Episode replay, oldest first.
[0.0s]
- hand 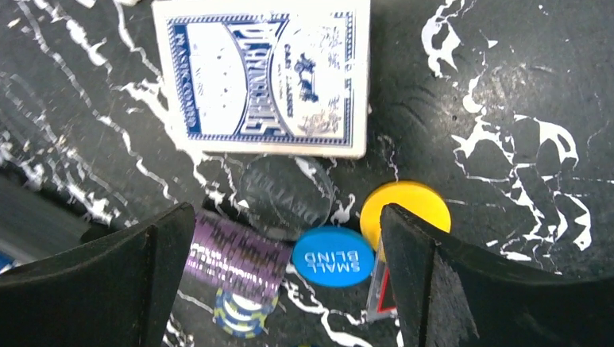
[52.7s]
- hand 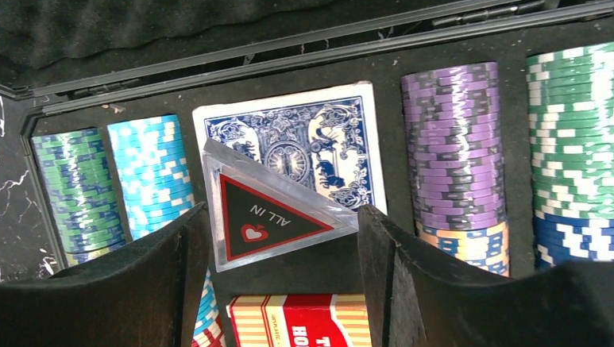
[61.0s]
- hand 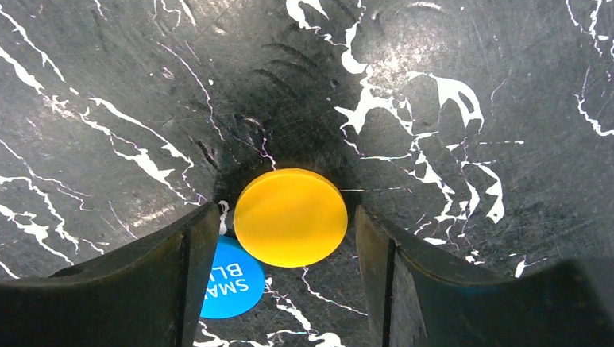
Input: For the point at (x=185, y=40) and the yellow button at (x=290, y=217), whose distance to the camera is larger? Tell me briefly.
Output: The yellow button at (x=290, y=217), I'd say.
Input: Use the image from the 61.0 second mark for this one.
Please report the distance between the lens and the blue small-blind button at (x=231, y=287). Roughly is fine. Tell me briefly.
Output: The blue small-blind button at (x=231, y=287) sits about 7 inches away.
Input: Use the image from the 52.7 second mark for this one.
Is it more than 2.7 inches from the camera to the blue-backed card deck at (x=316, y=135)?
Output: yes
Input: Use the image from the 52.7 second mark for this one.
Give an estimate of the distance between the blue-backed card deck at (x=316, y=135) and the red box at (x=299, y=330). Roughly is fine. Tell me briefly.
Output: I get 4 inches.
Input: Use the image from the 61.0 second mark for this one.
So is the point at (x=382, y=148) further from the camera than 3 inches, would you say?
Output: yes
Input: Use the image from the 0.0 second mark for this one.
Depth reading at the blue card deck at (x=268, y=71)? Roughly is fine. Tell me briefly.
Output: Close to 6 inches.
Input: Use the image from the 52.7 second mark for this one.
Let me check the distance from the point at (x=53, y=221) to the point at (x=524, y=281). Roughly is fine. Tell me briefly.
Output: 10 inches or so.
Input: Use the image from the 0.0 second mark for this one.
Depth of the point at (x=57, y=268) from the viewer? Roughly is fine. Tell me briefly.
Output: 3 inches.
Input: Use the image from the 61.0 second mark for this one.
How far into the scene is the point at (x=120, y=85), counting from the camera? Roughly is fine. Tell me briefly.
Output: Depth: 5 inches.
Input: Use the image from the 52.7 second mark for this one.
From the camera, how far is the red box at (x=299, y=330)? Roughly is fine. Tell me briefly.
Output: Estimated at 7 inches.
